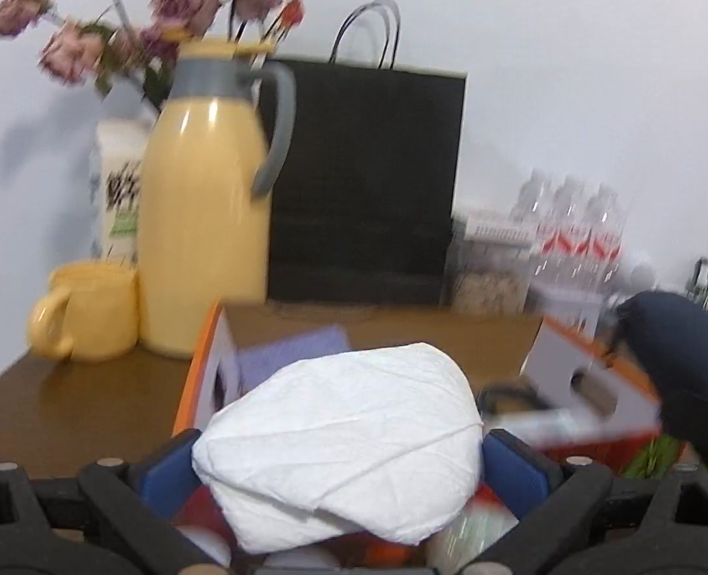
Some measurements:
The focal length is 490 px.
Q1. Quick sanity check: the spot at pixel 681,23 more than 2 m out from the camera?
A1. no

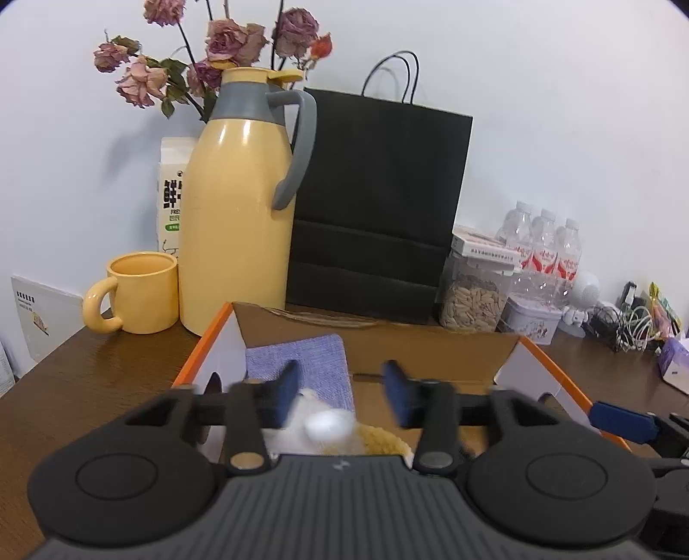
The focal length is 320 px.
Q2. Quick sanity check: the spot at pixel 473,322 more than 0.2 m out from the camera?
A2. yes

